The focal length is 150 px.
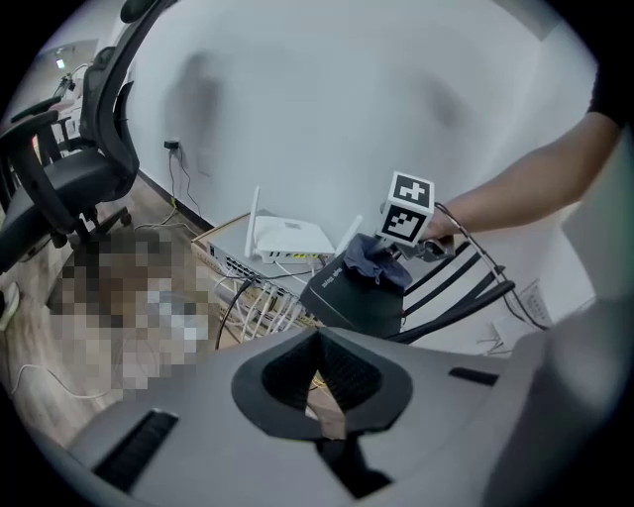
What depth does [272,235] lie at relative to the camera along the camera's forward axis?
295mm

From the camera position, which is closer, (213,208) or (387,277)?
(387,277)

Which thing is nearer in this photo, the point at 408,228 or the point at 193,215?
the point at 408,228

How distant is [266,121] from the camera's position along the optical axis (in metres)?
0.34

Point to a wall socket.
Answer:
(170, 148)

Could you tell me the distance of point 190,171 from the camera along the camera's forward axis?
0.53 metres

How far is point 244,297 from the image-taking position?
1.047 ft

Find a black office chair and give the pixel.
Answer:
(69, 169)

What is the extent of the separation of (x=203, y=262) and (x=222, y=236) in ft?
0.33

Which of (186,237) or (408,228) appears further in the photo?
(186,237)

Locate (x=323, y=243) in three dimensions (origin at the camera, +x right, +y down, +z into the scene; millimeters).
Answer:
(16, -25, 354)

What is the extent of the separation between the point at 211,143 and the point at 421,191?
691mm

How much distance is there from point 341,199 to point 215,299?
0.44 m

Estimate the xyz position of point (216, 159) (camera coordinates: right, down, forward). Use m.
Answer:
(-0.387, -0.364, 0.458)

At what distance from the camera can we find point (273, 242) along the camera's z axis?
28.1cm

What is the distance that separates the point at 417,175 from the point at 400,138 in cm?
9.9

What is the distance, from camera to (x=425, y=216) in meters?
0.17

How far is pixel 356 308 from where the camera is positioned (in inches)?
8.87

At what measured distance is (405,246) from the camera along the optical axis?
222 millimetres

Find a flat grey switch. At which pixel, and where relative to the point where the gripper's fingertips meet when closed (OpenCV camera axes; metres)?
[235,260], offset (-0.164, -0.040, 0.156)
